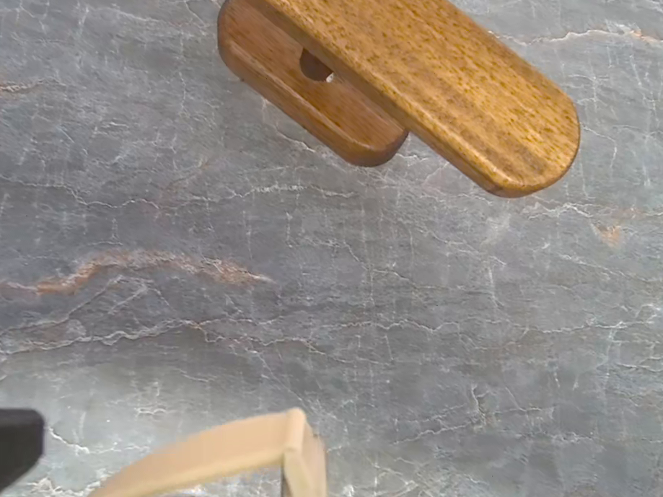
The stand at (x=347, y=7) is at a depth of 0.225 m.
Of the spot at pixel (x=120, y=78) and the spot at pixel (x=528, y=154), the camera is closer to the spot at pixel (x=528, y=154).
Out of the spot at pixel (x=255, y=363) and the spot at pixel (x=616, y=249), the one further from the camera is the spot at pixel (x=616, y=249).
